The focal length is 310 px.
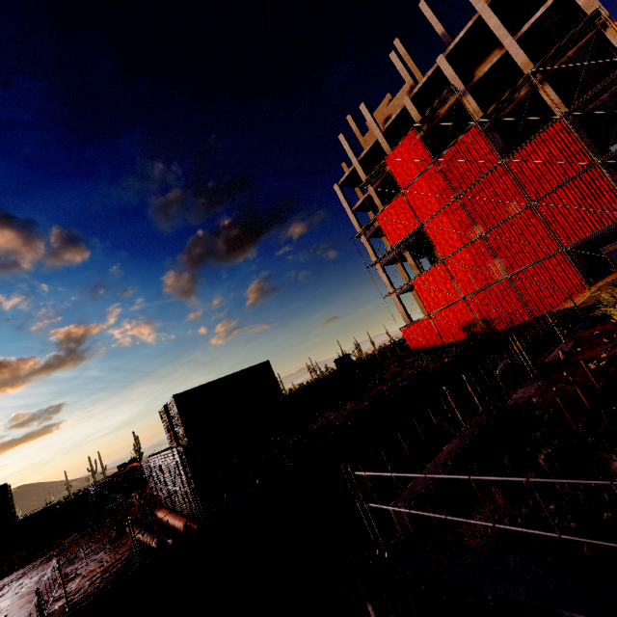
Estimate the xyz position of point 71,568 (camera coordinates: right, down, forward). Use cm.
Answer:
(-998, 1096, 1301)

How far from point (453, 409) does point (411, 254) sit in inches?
741

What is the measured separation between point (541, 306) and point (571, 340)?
1368 centimetres

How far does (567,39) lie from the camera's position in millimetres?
19922

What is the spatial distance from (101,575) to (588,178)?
3246 centimetres

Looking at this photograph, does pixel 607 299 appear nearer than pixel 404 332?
Yes

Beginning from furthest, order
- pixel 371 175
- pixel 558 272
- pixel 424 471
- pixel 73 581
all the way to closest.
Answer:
pixel 371 175 > pixel 558 272 > pixel 73 581 > pixel 424 471

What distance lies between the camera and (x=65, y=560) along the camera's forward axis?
50.3ft

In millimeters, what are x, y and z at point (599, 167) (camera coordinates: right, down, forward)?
(19860, -9650, 21078)

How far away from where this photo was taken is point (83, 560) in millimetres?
13414

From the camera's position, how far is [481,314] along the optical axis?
89.8ft

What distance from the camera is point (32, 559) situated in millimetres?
18234

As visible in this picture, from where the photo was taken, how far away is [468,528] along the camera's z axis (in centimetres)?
462

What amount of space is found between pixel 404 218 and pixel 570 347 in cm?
2216

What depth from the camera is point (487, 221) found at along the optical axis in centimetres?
2552

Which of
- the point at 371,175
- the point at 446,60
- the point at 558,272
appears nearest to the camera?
the point at 558,272

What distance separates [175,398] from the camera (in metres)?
16.6

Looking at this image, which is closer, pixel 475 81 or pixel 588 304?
pixel 588 304

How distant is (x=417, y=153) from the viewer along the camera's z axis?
28.7 meters

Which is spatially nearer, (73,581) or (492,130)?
(73,581)

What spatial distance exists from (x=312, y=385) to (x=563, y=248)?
20521 millimetres

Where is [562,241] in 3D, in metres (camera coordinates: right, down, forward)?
(19.48, -5.14, 23.66)

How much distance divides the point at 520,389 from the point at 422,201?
23836 millimetres
